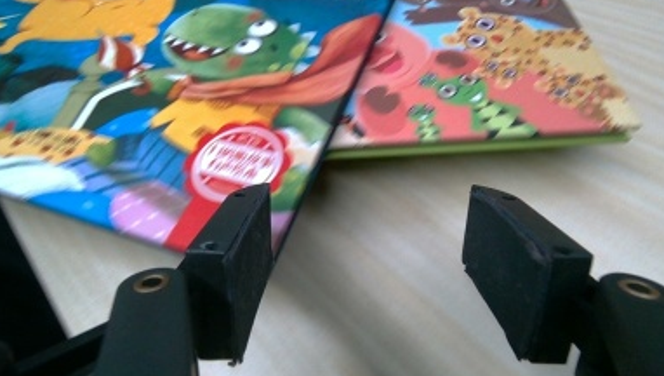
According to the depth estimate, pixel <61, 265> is 163 millimeters from the camera.
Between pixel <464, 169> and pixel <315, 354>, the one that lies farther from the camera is pixel <464, 169>.
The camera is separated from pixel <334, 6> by 177 millimeters.
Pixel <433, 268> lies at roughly 144 millimeters from the camera.
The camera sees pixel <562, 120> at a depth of 137 millimeters.
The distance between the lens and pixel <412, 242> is 151 millimeters.
